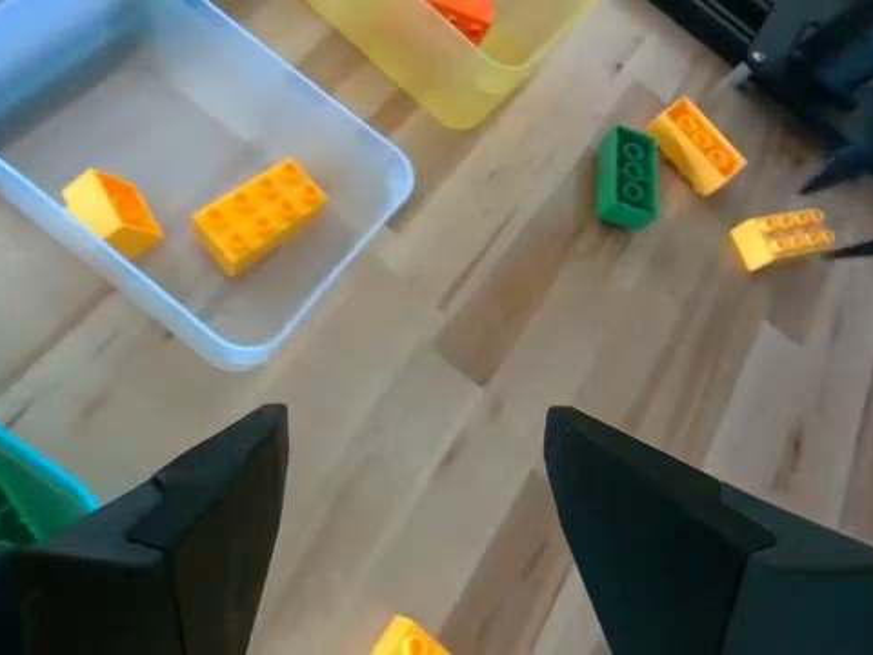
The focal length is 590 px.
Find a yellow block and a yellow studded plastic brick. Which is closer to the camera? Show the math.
Yellow block: at (693, 144), depth ≈ 40.8 cm
Yellow studded plastic brick: at (257, 217), depth ≈ 29.5 cm
Depths: 29.5 < 40.8
Answer: yellow studded plastic brick
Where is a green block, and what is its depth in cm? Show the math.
Position in the image: (626, 175)
Opposite edges: (597, 178), (657, 178)
Size in pixels = 657 − 597 = 60 px
True size ≈ 4.0 cm
Distance from the camera = focal length × true size ÷ size in pixels = 590 × 4.0 ÷ 60 = 39.3 cm
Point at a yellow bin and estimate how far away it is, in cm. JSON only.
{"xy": [461, 79], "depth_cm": 34.3}
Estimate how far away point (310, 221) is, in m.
0.323
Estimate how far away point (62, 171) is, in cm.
29.8
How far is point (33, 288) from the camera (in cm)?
27.8
